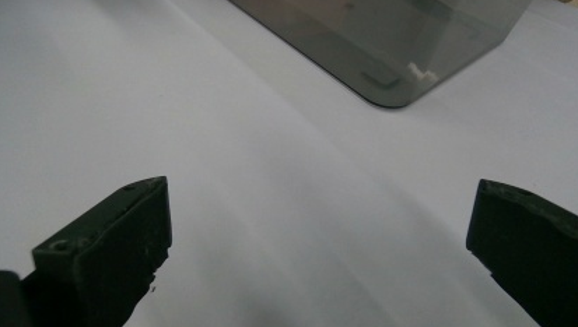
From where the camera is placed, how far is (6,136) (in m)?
0.170

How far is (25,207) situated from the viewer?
0.476ft

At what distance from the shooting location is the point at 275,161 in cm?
16.7

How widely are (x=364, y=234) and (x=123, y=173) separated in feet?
0.413

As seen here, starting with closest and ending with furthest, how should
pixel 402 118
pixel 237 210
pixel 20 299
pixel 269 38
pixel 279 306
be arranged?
1. pixel 20 299
2. pixel 279 306
3. pixel 237 210
4. pixel 402 118
5. pixel 269 38

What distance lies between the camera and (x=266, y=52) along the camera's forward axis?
0.225 meters

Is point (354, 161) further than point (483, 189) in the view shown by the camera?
Yes

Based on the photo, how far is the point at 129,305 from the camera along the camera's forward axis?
67mm

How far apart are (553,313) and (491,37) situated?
25.7 centimetres

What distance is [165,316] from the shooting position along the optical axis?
119 mm

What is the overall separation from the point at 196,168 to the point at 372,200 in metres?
0.094

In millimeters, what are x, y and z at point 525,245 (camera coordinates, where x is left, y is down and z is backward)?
(-54, 19, -70)

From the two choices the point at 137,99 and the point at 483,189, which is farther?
the point at 137,99

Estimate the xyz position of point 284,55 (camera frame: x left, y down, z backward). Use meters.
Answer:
(0.003, -0.080, -0.224)

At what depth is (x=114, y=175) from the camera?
15.7cm

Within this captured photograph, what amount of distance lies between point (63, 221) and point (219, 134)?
8.6cm

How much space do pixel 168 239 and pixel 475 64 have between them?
0.246 metres

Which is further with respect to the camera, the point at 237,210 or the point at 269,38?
the point at 269,38

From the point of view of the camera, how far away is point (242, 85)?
0.663 ft

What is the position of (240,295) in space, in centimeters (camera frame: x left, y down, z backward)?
(2.0, 5.5, -12.5)

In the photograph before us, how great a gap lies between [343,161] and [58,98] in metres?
0.182

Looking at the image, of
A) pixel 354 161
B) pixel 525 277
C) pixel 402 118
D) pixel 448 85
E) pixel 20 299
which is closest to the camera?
pixel 20 299

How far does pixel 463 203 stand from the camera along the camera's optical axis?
15.6cm
